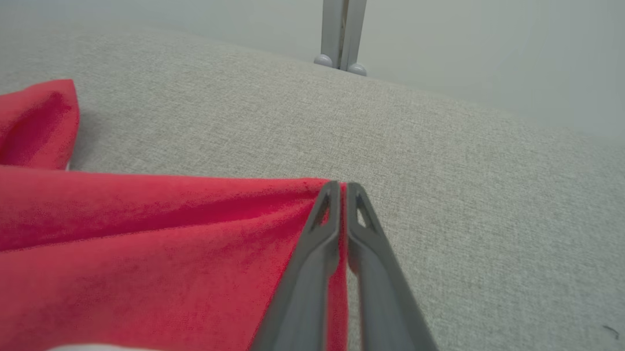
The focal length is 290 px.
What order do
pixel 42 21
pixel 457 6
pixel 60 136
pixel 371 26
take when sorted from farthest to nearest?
pixel 371 26 > pixel 457 6 > pixel 42 21 > pixel 60 136

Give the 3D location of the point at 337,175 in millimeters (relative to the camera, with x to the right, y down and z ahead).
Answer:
(15, 0, 177)

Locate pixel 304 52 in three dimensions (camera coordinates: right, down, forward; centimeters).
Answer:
(-1.7, -25.5, 58.8)

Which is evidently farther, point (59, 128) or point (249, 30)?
point (249, 30)

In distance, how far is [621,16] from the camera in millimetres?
364

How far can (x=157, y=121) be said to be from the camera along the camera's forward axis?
7.99 inches

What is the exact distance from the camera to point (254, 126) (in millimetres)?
205

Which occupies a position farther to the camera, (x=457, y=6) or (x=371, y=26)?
(x=371, y=26)

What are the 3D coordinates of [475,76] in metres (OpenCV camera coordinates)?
(0.301, -0.184, 0.498)

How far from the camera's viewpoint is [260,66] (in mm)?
276

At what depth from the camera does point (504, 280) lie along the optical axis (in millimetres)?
138

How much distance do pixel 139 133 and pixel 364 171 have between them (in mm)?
150

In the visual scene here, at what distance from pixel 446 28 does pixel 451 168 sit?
392 millimetres

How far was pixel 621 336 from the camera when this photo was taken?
0.122m

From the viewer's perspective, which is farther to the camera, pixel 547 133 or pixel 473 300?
pixel 547 133

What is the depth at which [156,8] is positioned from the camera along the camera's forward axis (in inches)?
24.62

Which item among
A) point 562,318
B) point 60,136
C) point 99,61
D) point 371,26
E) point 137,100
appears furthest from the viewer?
point 371,26

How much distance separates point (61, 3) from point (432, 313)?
3.217 ft

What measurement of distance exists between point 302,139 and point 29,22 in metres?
0.356

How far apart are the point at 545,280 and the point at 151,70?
1.045 feet

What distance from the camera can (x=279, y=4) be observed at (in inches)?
21.06

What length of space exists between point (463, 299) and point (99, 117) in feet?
0.818

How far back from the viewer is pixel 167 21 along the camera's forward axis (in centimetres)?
63.6
